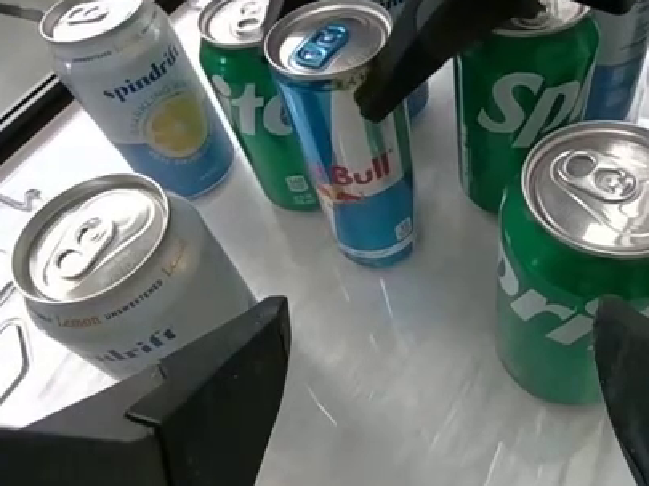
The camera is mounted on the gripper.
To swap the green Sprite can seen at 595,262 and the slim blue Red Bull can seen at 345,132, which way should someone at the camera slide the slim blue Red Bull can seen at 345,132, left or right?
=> right
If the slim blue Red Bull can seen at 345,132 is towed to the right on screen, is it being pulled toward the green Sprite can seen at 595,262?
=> yes
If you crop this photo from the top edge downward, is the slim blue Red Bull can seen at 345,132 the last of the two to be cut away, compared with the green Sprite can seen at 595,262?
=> no
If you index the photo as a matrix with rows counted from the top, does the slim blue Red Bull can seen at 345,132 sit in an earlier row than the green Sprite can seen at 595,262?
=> yes
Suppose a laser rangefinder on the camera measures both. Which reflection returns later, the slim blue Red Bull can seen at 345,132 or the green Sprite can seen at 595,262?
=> the slim blue Red Bull can
